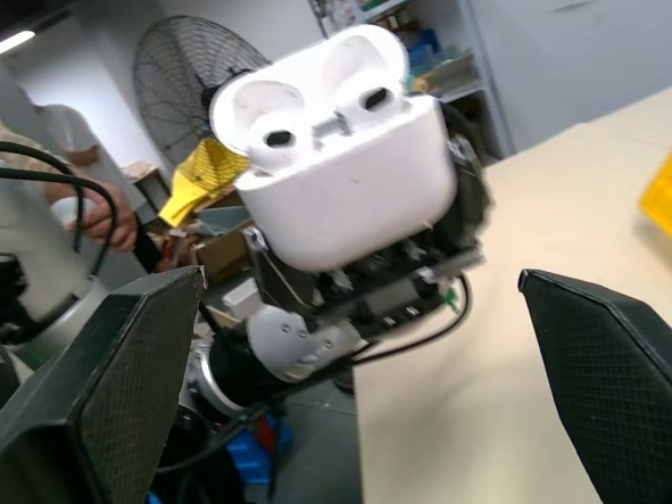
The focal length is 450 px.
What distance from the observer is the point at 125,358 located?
0.064m

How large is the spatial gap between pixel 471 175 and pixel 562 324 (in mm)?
48

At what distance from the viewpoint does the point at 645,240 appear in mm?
421

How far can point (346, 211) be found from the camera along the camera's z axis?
4.28 inches

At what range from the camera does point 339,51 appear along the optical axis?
10.8 centimetres

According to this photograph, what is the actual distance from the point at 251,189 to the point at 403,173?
3.6 cm

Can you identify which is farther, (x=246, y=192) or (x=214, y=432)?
(x=214, y=432)

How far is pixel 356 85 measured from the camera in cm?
10.9

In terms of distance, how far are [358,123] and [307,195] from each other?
0.020 metres

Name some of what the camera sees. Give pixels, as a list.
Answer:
- standing fan [188, 87]

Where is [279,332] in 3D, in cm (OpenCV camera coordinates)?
(-3.6, 5.1, 28.5)

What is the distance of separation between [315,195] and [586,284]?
60 mm

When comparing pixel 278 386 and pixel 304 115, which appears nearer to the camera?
pixel 304 115

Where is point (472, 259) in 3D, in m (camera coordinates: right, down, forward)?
(0.049, 0.003, 0.163)

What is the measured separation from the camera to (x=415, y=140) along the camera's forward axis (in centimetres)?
10.3

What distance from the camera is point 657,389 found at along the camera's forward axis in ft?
0.201

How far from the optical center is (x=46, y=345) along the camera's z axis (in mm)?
272

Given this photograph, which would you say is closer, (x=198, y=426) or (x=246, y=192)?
(x=246, y=192)
